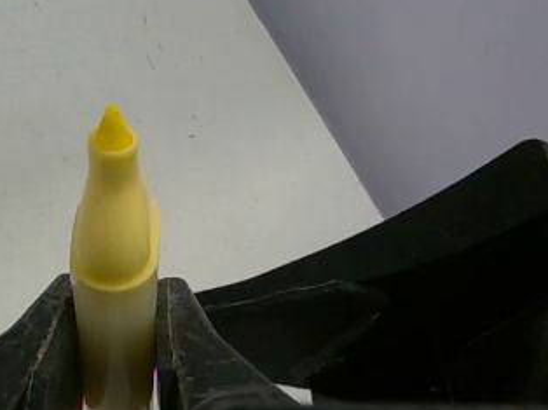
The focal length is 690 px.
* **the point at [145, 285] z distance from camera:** 11.0 cm
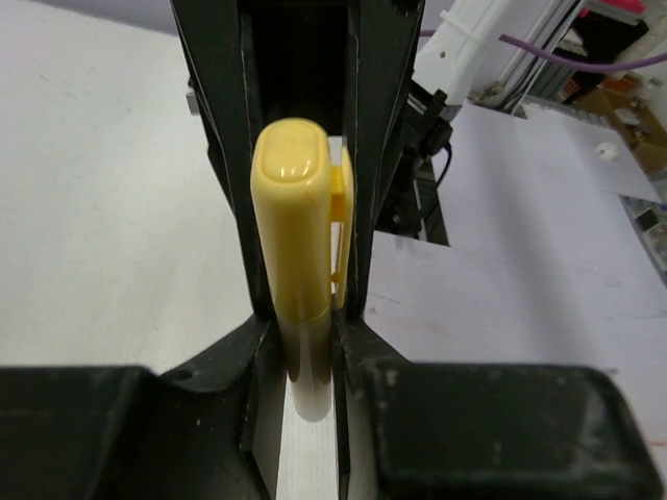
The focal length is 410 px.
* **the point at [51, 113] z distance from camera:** 47.7 cm
